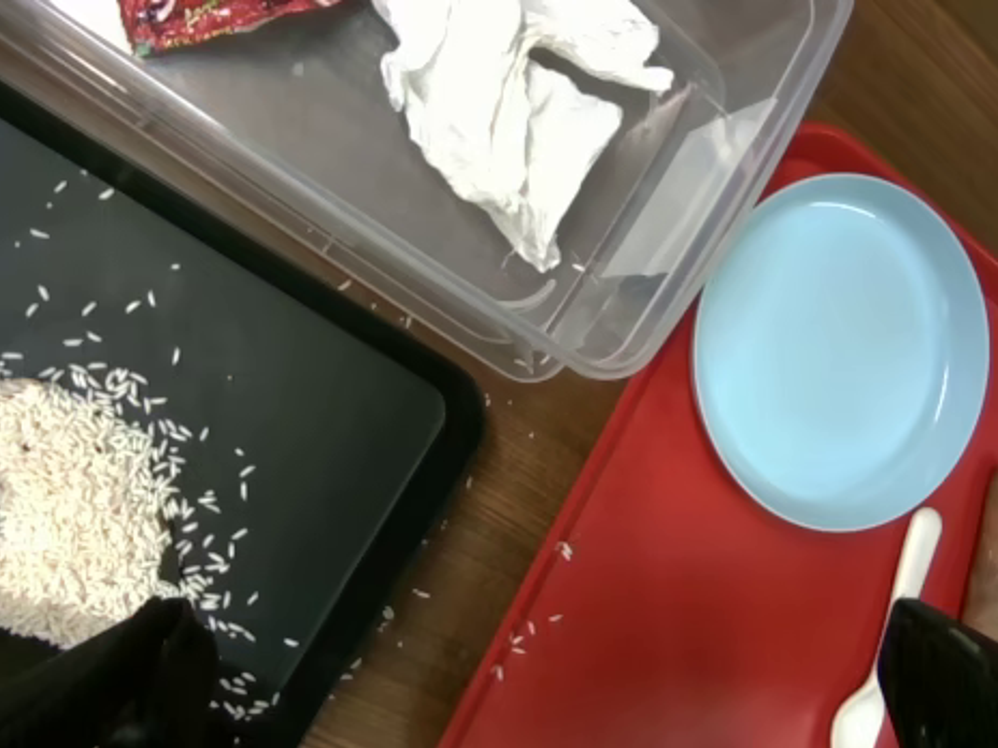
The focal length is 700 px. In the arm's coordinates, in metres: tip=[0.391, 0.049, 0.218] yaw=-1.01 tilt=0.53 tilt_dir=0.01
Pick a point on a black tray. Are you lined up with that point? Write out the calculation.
Black tray: at (355, 433)
Going straight down, the gripper lands at: (395, 455)
Gap right in the picture: about -0.017 m
Gap up in the picture: about 0.011 m
Picture right, in the arm's axes = (cos(yaw), sin(yaw)) = (cos(-1.01), sin(-1.01)) = (0.532, -0.847)
Picture up, in the arm's axes = (-sin(yaw), cos(yaw)) = (0.847, 0.532)
Move = gap right * picture right + gap up * picture up = -0.017 * (0.532, -0.847) + 0.011 * (0.847, 0.532) = (0.000, 0.020) m
Goal = tip + move = (0.391, 0.049) + (0.000, 0.020) = (0.391, 0.069) m
Distance to move = sqrt(0.000^2 + 0.020^2) = 0.02000 m
Lined up (within 0.02 m)? 0.02000 >= 0.02, so no
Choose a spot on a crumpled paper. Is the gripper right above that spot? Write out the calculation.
Crumpled paper: at (515, 97)
Going straight down, the gripper lands at: (395, 455)
Gap right in the picture: about 0.044 m
Gap up in the picture: about 0.152 m
Picture right, in the arm's axes = (cos(yaw), sin(yaw)) = (cos(-1.01), sin(-1.01)) = (0.532, -0.847)
Picture up, in the arm's axes = (-sin(yaw), cos(yaw)) = (0.847, 0.532)
Move = gap right * picture right + gap up * picture up = 0.044 * (0.532, -0.847) + 0.152 * (0.847, 0.532) = (0.152, 0.044) m
Goal = tip + move = (0.391, 0.049) + (0.152, 0.044) = (0.543, 0.093) m
Distance to move = sqrt(0.152^2 + 0.044^2) = 0.158 m
Lined up (within 0.02 m)? 0.158 >= 0.02, so no
